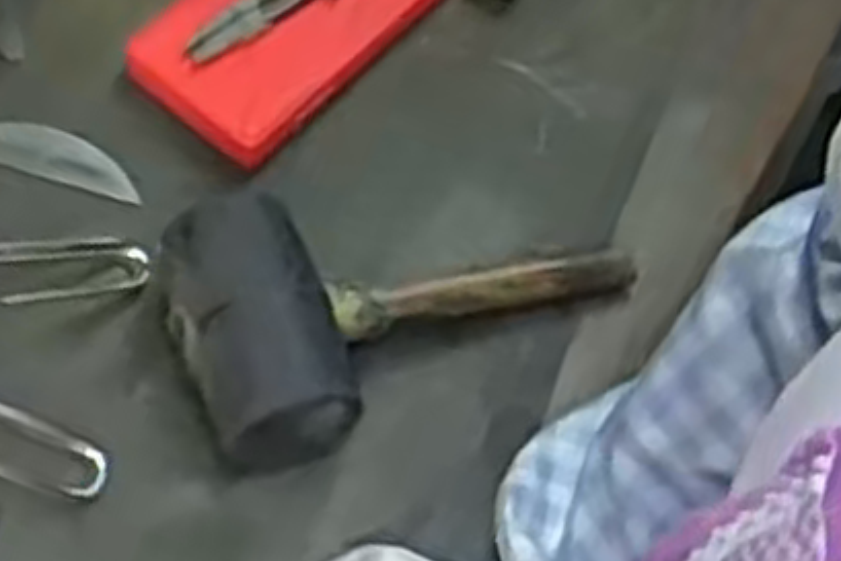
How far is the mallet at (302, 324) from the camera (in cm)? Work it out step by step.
Edges: (232, 465), (622, 252)
Physical size ≈ 21.4 cm
Size in pixels = √((622 - 232)² + (465 - 252)²) = 444 px
Focal length ≈ 1430 px
Depth = focal length × physical size / size in pixels = 1430 × 21.4 / 444 = 68.9 cm
